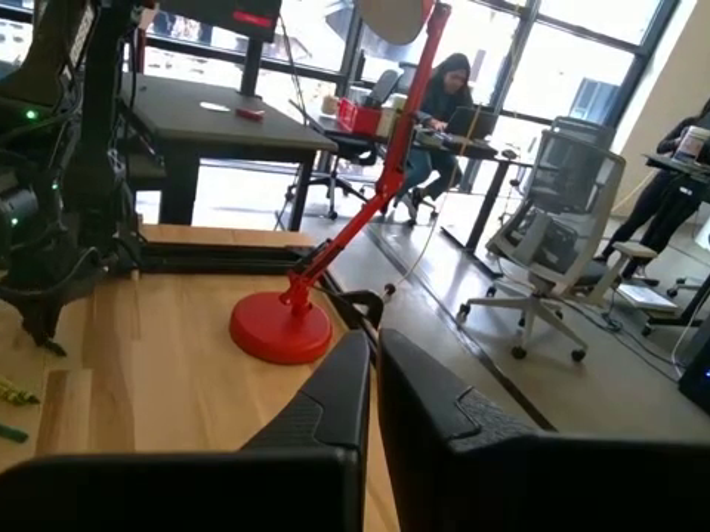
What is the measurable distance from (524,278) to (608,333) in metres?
0.609

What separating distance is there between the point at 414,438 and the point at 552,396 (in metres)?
2.452

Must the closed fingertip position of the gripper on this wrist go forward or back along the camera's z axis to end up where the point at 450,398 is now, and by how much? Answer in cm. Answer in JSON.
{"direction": "back", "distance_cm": 3.8}

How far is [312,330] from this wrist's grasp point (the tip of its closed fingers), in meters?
0.569

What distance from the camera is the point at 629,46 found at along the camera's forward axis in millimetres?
4623

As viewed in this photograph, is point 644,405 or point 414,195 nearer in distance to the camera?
point 644,405

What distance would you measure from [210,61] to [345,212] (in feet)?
4.806

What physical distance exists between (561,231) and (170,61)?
2.761 metres

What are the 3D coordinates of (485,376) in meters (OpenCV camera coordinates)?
(0.611, 0.520, 2.291)

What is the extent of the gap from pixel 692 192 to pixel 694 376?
1058mm

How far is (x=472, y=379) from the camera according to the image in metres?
2.238

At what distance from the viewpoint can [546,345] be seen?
8.867 feet

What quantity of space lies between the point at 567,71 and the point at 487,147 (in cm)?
222.8

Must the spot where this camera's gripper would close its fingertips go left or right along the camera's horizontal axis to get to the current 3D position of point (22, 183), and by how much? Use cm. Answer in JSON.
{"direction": "left", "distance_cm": 31.4}

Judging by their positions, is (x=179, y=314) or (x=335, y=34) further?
(x=335, y=34)

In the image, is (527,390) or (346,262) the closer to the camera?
(527,390)

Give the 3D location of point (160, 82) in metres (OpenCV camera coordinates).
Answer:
(-0.574, -0.542, 1.366)

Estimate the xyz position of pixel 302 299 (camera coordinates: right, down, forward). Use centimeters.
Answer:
(-7.5, 4.7, 67.1)

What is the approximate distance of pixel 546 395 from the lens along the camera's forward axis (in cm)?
227.4

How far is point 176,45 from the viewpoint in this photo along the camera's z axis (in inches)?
127.43

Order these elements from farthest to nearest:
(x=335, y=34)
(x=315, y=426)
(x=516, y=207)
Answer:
1. (x=335, y=34)
2. (x=516, y=207)
3. (x=315, y=426)

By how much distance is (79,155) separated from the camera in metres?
0.605

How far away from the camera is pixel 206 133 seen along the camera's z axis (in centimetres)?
100.4

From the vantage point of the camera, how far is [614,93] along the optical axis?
4.836m

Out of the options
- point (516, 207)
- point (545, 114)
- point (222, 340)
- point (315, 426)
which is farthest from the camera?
point (545, 114)

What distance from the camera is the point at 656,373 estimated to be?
275.0 centimetres

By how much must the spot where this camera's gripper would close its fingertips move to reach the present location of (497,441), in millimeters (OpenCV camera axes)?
(14, 2, -52)
